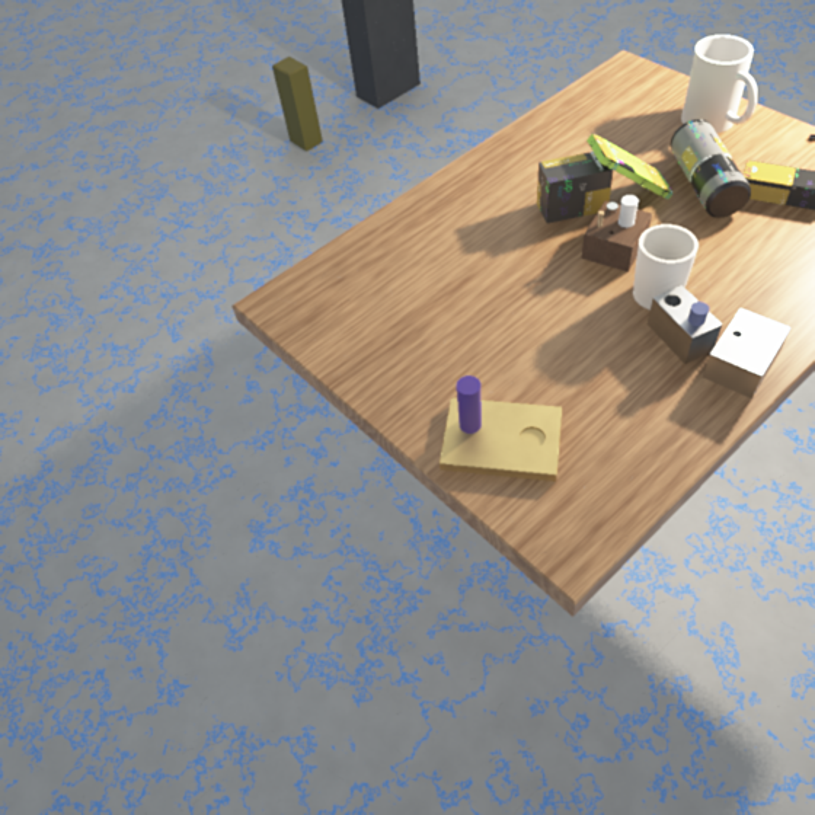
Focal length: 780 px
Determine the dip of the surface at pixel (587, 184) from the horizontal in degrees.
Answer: 89
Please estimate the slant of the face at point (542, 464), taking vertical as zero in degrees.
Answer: 89
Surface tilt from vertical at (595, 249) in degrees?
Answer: 0
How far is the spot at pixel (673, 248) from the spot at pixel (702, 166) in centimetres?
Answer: 15
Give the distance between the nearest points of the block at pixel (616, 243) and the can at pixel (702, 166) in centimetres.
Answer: 7
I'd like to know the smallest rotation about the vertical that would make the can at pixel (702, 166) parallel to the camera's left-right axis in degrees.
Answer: 83
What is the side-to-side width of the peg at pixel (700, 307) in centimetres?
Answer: 2
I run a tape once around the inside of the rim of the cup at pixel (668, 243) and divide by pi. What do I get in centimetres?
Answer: 5
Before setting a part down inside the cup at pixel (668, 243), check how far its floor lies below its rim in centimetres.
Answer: 7
